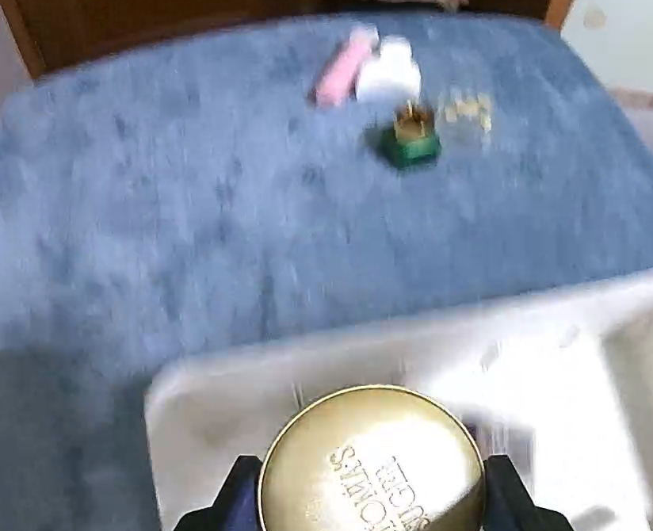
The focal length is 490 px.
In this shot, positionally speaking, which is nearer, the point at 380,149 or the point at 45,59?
the point at 380,149

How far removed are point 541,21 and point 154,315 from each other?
0.809 meters

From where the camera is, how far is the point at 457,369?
272mm

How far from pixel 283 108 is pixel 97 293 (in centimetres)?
21.1

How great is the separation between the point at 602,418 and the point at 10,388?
395 millimetres

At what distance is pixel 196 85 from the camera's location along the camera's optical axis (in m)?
0.422

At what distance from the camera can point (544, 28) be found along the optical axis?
49.8 centimetres

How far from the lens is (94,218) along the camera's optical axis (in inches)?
13.58

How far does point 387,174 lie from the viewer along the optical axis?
0.363 meters

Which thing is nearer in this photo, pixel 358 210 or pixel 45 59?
pixel 358 210

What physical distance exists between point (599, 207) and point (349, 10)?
2.802 ft

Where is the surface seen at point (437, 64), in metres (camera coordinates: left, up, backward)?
(-0.102, 0.199, -0.440)

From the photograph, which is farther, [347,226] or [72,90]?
[72,90]

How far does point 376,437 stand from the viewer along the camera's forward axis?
3.73 inches

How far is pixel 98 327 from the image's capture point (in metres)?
0.298

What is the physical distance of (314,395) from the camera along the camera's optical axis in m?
0.257

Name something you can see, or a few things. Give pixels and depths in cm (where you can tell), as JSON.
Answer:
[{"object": "round gold tin", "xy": [372, 507], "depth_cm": 9.2}, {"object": "clear case", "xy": [469, 112]}, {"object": "green gold-capped bottle", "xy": [410, 140], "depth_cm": 34.3}, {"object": "pink bar", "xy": [342, 69], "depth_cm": 40.0}, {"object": "blue cloth table", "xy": [178, 226], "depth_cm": 33.9}, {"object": "white compartment bin", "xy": [210, 400], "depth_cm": 22.4}]

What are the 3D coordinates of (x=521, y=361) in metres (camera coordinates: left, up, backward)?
(-0.121, -0.057, -0.282)
